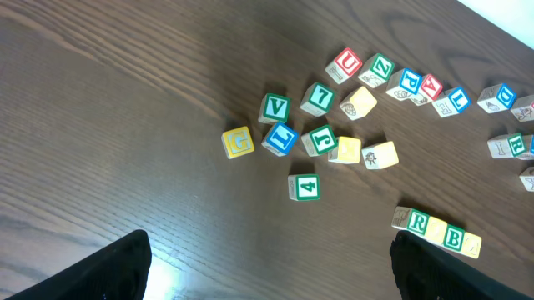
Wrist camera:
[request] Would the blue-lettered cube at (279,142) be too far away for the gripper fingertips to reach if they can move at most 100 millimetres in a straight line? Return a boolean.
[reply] True
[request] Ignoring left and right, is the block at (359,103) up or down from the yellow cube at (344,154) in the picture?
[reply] Up.
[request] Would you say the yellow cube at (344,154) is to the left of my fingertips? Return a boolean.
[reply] False
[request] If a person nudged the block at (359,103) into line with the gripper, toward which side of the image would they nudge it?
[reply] Left.
